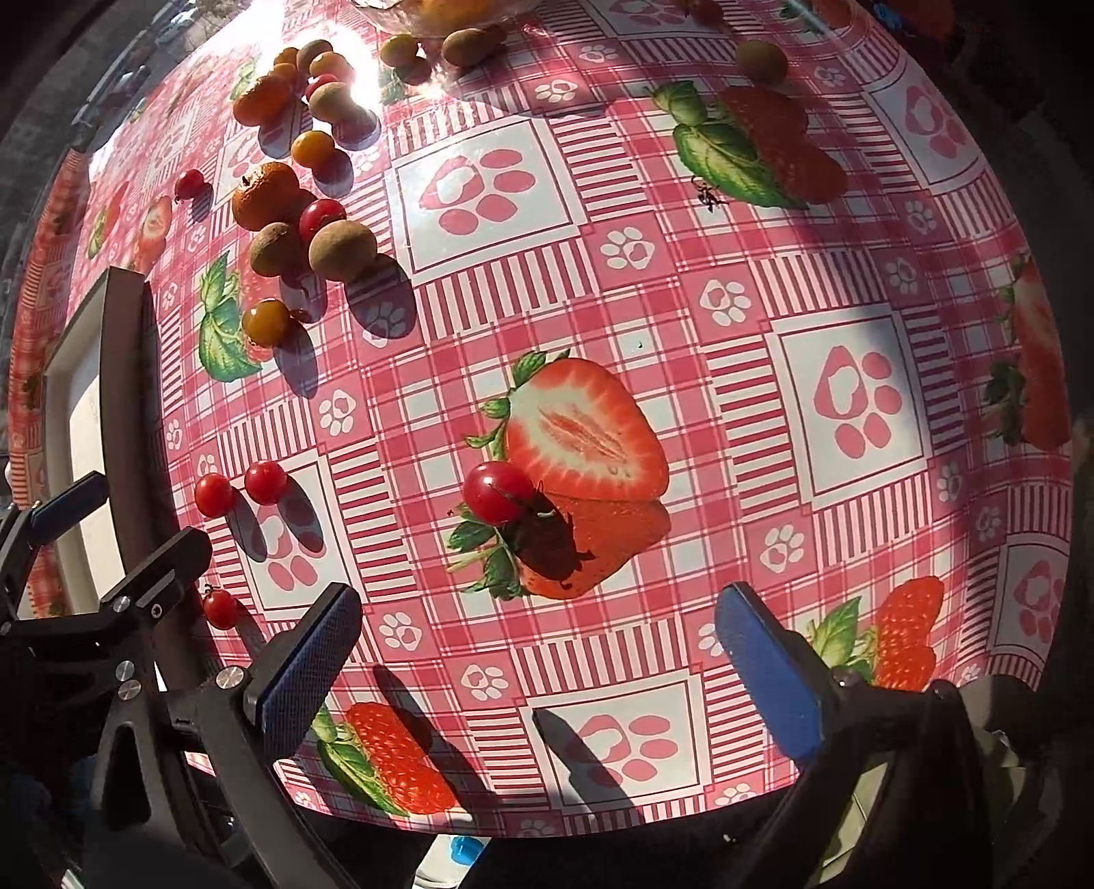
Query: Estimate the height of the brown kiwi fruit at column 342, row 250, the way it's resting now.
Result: 2.5 centimetres
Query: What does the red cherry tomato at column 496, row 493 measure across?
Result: 2.2 centimetres
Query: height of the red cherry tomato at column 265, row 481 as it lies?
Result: 1.7 centimetres
